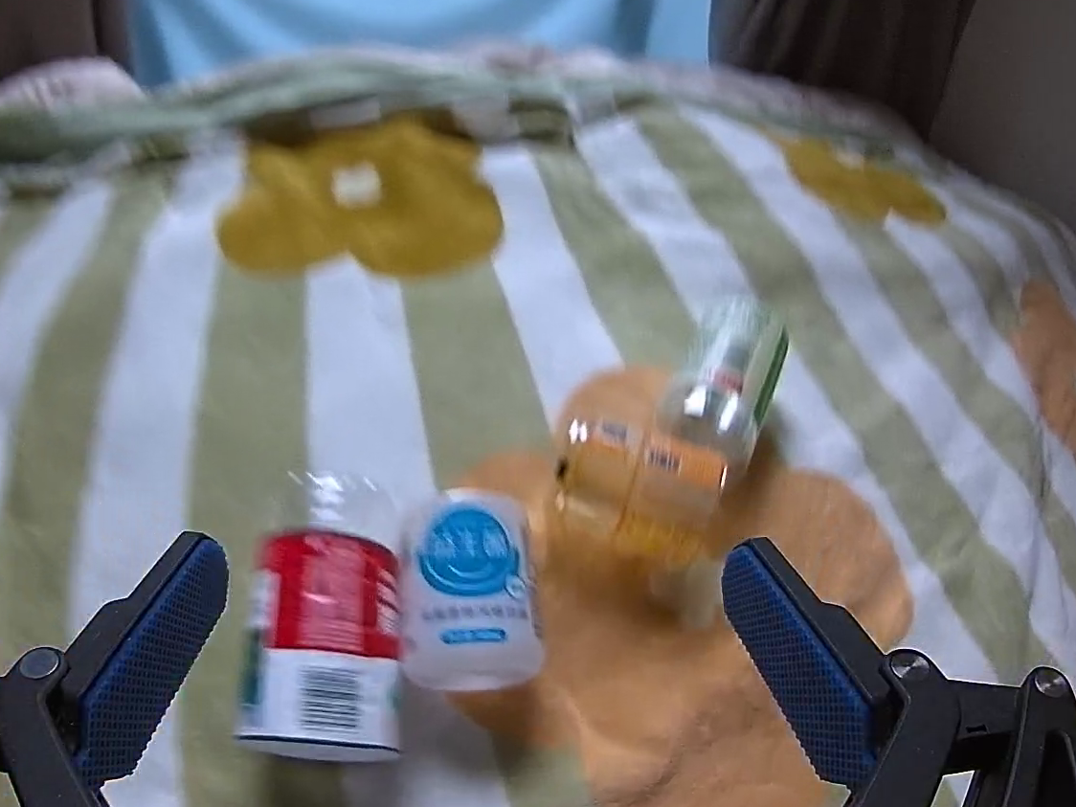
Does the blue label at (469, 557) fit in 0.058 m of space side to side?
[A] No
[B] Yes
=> [B] Yes
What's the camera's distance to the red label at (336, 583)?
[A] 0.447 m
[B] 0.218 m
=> [B] 0.218 m
